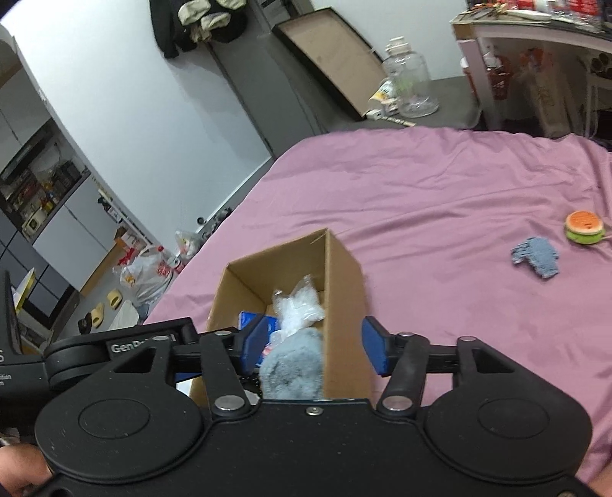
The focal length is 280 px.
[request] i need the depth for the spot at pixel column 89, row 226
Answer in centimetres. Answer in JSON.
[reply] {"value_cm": 186}
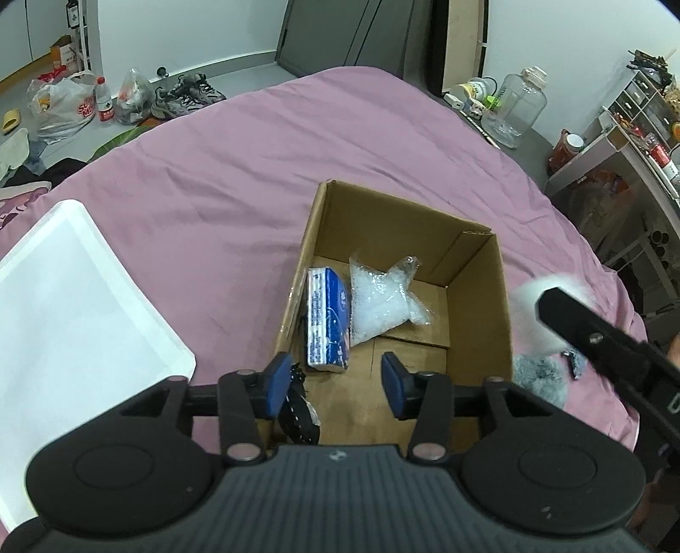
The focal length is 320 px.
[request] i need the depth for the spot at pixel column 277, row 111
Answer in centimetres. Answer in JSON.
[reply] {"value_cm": 41}
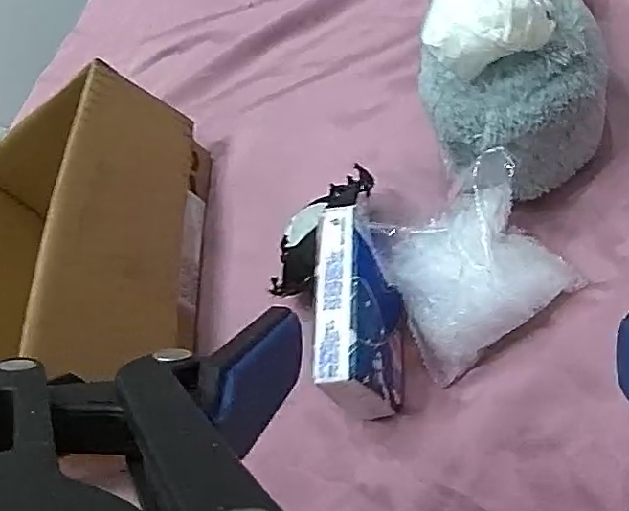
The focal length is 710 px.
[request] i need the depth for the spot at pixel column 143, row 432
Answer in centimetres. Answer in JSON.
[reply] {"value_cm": 8}
